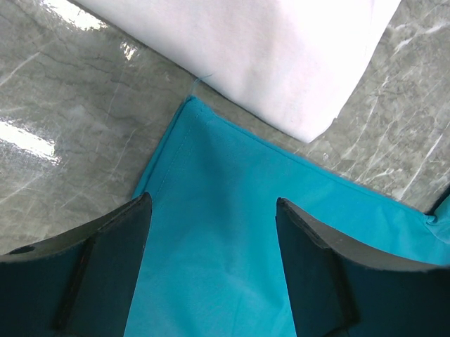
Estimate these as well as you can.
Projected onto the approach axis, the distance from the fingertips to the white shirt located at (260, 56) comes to 85 mm.
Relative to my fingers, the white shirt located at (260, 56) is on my right.
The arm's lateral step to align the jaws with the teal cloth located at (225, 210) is 6 mm right.
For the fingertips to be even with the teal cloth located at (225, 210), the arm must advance 41 mm.
